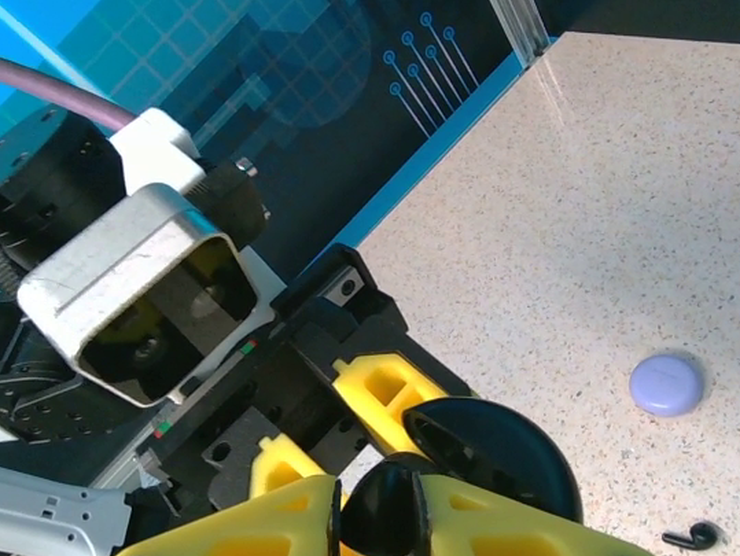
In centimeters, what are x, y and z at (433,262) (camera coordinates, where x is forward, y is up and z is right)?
(65.5, 1.8, 7.7)

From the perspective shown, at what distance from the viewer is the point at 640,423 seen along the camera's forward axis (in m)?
0.411

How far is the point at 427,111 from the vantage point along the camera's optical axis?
0.821m

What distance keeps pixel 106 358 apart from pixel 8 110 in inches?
23.80

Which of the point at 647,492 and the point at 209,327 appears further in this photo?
the point at 647,492

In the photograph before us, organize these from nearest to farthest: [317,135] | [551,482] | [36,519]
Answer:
[551,482]
[36,519]
[317,135]

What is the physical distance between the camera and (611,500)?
1.281 ft

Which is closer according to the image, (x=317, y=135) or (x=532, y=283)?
(x=532, y=283)

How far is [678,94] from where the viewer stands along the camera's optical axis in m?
0.587

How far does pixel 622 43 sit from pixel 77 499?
79.1 centimetres

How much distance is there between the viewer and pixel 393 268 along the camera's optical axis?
692 mm

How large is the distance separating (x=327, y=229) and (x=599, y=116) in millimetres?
399

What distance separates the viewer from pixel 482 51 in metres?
0.823

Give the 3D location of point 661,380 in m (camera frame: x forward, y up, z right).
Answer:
(0.402, -0.078, 0.221)

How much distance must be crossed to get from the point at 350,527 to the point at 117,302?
0.207 feet

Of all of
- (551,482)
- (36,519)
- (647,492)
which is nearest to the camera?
(551,482)

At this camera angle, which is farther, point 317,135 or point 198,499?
point 317,135

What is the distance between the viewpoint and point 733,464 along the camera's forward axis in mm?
360

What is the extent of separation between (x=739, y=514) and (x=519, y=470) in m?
0.334

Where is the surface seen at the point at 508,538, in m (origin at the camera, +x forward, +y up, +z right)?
(0.068, -0.034, 0.018)

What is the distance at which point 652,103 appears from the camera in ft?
1.969

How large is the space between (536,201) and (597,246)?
0.353 ft

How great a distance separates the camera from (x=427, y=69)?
2.600 feet
